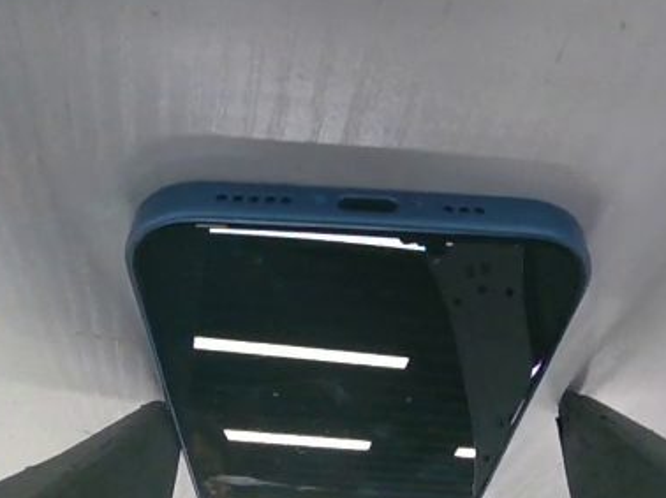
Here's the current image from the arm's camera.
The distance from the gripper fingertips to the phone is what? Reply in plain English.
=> The gap is 35 mm.
